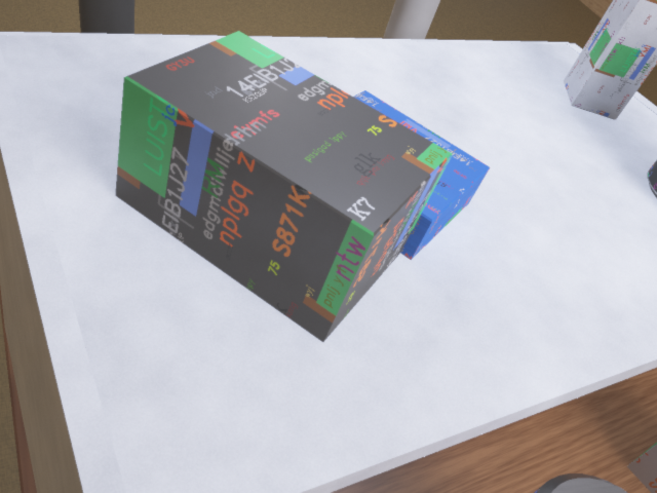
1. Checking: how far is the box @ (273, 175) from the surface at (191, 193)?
4.8 cm
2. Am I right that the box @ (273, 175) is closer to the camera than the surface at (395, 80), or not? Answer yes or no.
yes
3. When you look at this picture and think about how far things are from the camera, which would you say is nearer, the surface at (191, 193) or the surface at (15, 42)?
the surface at (191, 193)
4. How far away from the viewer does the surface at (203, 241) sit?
27.6 cm
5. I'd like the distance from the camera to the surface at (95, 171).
30.2 cm
